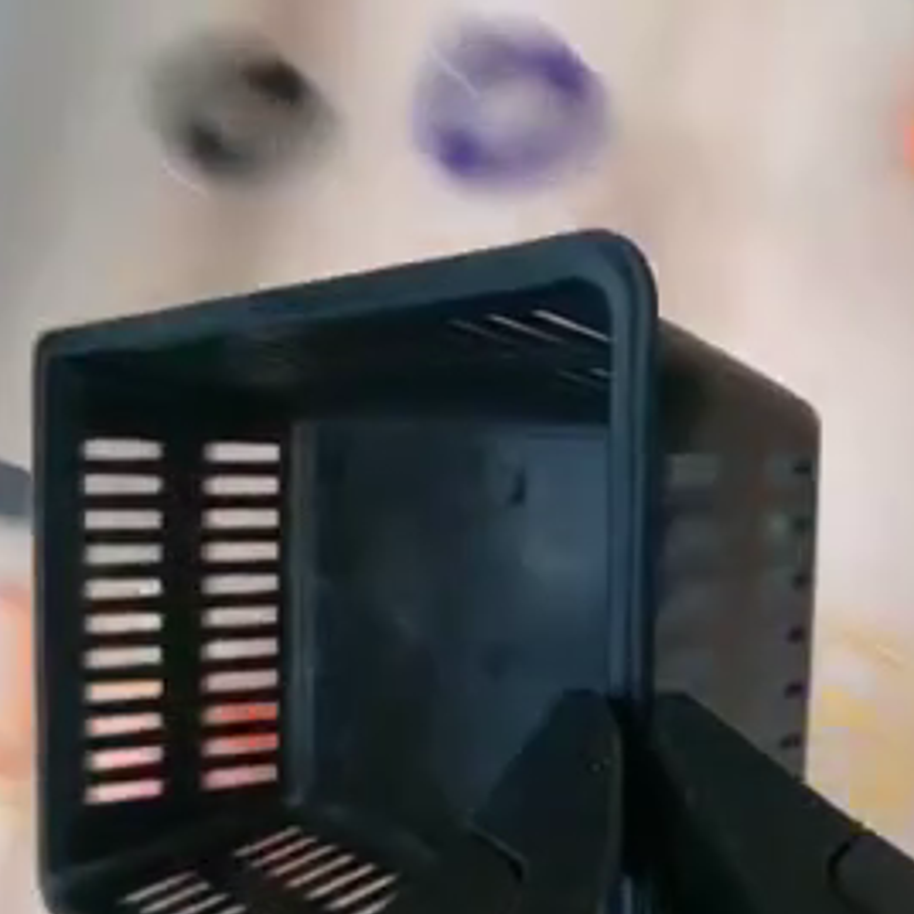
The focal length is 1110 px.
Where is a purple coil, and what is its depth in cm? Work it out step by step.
Pixel: (496, 59)
Edge pixels: (417, 105), (605, 105)
Size in the image = 605 - 417 = 188 px
Actual size ≈ 6.1 cm
Distance from the camera = focal length * actual size / size in the image = 1110 * 6.1 / 188 = 36.0 cm
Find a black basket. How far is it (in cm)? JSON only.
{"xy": [421, 475], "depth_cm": 19.0}
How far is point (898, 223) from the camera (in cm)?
32.1
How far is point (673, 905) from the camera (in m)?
0.088
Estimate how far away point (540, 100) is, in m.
0.349
